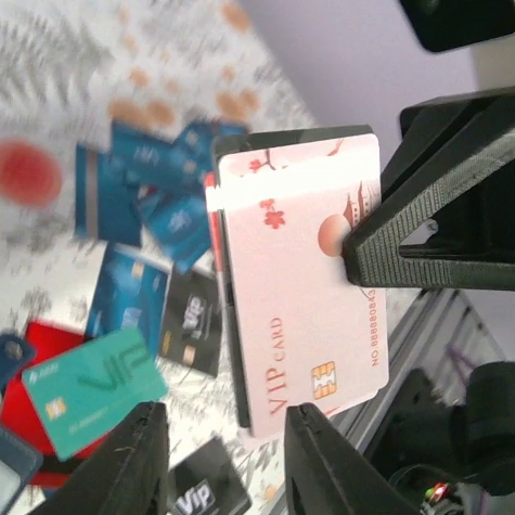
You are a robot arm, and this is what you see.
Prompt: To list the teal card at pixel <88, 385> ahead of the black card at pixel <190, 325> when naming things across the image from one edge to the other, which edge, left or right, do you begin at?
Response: Left.

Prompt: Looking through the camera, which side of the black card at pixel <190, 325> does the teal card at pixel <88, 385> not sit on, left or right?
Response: Right.

